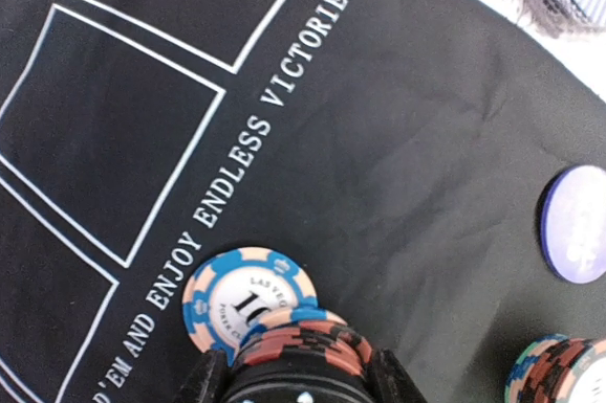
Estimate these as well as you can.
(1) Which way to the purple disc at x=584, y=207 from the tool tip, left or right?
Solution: right
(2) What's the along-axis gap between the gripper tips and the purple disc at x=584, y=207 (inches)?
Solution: roughly 1.3 in
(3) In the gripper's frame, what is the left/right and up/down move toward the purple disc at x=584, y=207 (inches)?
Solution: 4.4 in right / 1.3 in up
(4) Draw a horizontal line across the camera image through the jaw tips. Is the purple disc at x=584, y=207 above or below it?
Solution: above
